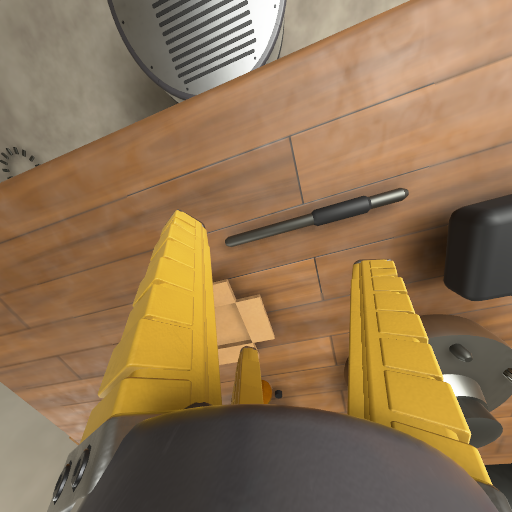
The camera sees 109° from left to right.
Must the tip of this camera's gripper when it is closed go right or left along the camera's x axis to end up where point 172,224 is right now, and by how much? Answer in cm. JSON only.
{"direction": "left", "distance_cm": 5.1}

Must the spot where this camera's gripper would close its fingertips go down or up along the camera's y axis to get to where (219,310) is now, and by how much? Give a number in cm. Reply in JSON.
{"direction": "down", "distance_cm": 6.8}

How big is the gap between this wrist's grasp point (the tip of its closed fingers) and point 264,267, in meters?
0.14

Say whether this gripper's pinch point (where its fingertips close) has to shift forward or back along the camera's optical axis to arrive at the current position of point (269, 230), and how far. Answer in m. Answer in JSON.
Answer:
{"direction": "forward", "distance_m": 0.104}

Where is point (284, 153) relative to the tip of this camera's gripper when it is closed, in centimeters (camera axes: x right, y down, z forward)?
(2.6, -14.7, 8.3)

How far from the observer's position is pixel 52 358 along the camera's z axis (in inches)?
15.49

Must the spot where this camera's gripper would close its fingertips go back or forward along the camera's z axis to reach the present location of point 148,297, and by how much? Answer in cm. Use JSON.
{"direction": "back", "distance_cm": 8.1}

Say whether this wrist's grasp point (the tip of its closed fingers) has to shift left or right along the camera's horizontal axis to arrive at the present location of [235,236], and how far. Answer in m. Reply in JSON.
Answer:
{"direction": "left", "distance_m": 0.037}

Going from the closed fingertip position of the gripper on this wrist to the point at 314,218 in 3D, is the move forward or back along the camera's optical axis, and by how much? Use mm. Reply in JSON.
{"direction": "forward", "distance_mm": 93}

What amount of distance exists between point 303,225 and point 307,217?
0.43 inches

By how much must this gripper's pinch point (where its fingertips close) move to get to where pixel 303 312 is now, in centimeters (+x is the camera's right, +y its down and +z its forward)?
(7.3, 7.2, 17.4)

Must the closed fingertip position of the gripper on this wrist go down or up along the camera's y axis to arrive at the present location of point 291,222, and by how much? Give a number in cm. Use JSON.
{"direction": "up", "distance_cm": 6.7}

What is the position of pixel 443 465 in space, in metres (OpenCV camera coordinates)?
(0.027, 0.030, 0.026)

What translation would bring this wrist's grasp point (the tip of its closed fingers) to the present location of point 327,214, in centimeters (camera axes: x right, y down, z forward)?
(7.9, -7.5, 8.8)

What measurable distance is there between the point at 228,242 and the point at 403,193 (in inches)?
8.61

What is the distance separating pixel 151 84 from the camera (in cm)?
83.7

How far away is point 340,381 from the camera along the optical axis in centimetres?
37.1

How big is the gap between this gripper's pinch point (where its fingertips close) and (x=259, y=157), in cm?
16.8

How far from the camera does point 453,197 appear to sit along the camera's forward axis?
225mm
